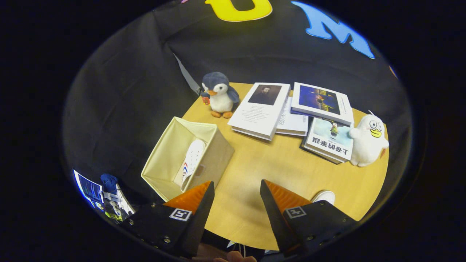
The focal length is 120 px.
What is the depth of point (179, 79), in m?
0.846
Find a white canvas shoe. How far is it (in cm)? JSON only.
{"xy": [326, 195], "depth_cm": 23.8}
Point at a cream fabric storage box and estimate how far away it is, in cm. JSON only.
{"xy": [161, 174], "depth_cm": 36.7}
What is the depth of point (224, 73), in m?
0.706
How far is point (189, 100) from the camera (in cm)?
104.3
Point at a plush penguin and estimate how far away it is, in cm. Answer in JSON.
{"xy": [216, 83], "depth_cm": 37.6}
